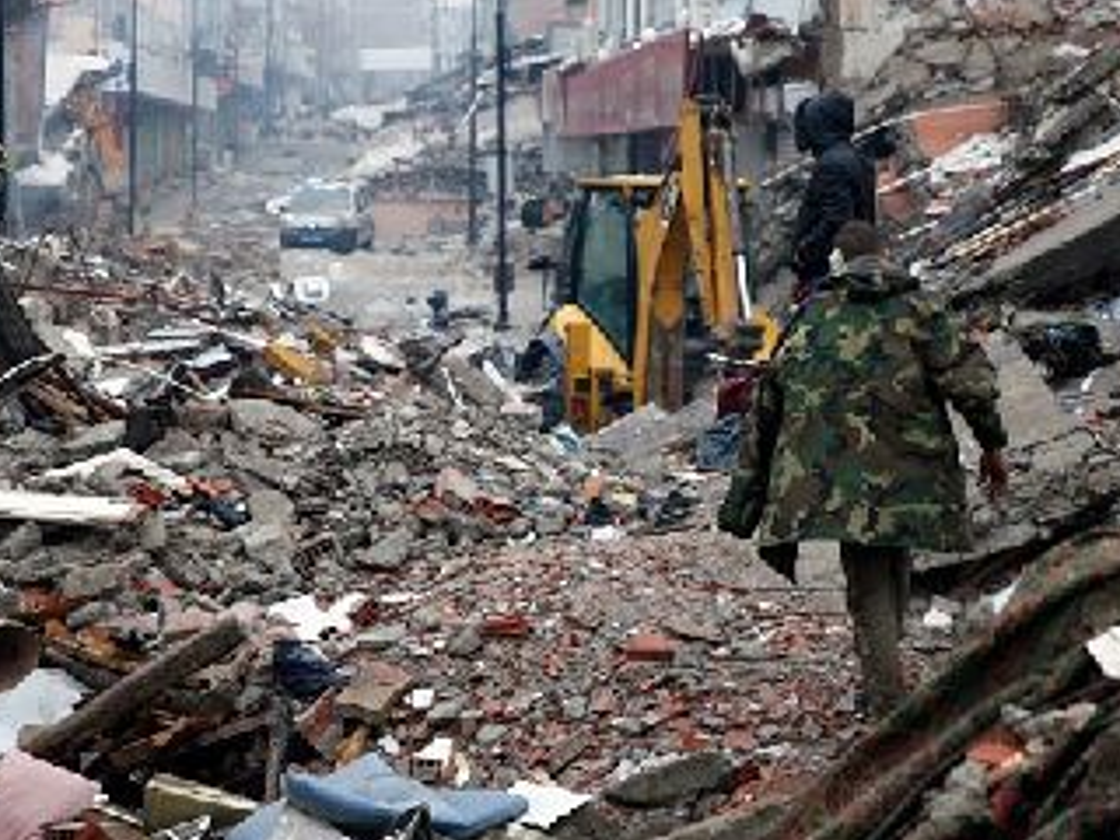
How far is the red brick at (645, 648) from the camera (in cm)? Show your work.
Edge pixels: (621, 645), (677, 647)
Real size ≈ 21.4 cm
Size in pixels = √((677 - 621)² + (647 - 645)²) = 56 px
Focal length ≈ 1890 px
Depth = focal length · real size / size in pixels = 1890 · 21.4 / 56 = 722.2 cm
